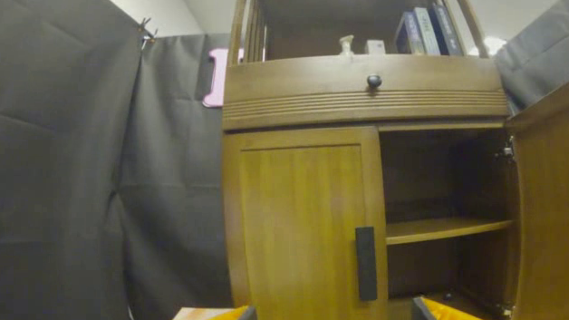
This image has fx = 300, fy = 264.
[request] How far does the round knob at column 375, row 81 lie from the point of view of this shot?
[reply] 20.6 in
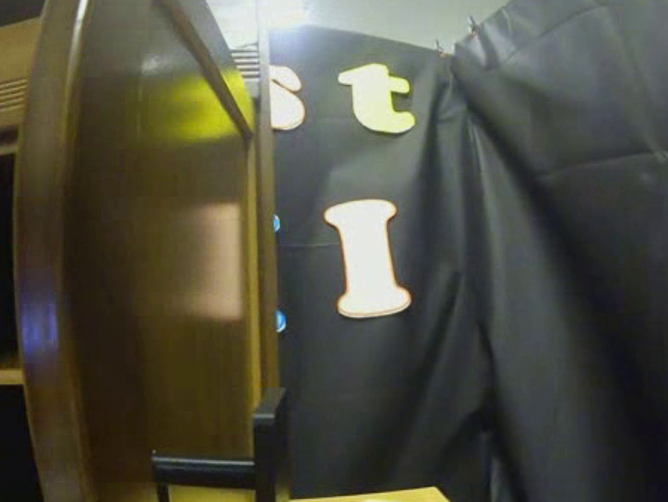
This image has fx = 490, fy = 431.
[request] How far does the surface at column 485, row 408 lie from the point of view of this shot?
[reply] 38.4 in
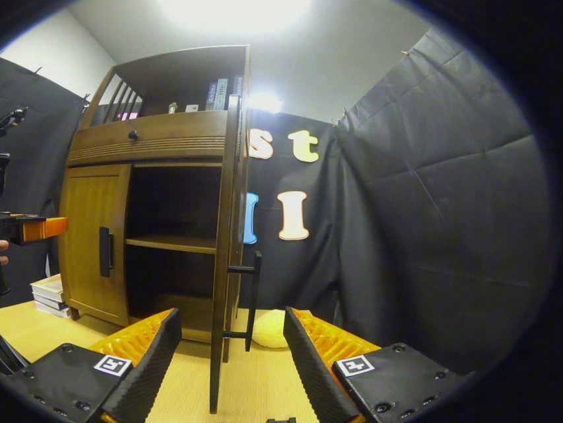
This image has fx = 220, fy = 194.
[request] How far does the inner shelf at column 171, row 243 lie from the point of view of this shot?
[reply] 18.7 in
